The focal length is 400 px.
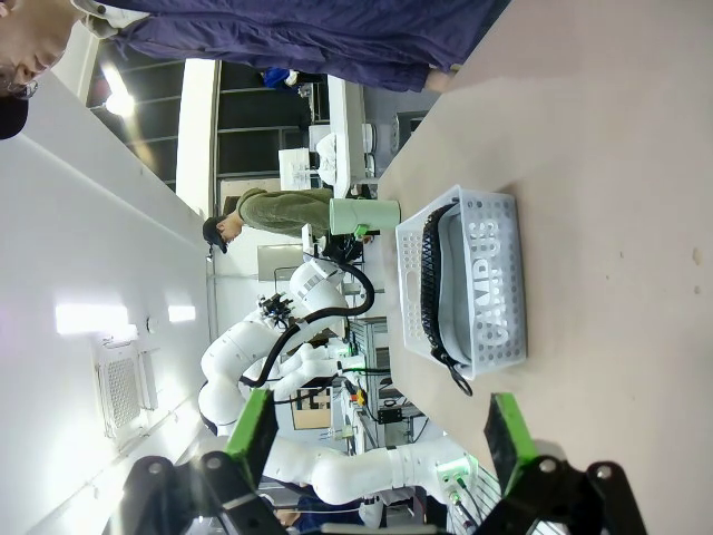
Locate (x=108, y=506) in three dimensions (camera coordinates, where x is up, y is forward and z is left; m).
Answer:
(-1.609, 2.091, 1.733)

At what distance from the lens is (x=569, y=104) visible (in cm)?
31.2

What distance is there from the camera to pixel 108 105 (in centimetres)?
377.4

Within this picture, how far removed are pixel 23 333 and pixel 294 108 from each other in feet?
16.12

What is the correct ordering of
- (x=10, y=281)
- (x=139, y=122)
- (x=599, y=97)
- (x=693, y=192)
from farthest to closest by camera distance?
1. (x=139, y=122)
2. (x=10, y=281)
3. (x=599, y=97)
4. (x=693, y=192)

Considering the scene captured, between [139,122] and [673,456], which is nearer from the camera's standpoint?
[673,456]

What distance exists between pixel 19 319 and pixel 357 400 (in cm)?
210.7

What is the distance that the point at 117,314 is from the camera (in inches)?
110.76

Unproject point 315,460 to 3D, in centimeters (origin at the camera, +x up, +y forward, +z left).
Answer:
(-43.7, 87.9, 9.8)

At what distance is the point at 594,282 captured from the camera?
1.021ft

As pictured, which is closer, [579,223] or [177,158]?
[579,223]

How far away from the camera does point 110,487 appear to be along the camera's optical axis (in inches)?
85.73

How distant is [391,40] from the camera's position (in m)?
0.53

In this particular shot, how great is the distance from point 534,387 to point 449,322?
0.12m

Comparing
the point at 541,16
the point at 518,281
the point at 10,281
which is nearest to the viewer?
the point at 541,16

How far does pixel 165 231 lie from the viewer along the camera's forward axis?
400.4 cm

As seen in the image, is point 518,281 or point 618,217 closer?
point 618,217

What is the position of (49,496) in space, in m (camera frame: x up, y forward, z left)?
(-1.238, 1.524, 1.726)

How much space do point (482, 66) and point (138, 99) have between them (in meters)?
5.89

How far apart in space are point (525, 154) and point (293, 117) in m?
5.75

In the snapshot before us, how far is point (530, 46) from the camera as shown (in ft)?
1.15

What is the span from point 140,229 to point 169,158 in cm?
214.0

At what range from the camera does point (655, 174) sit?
0.23m
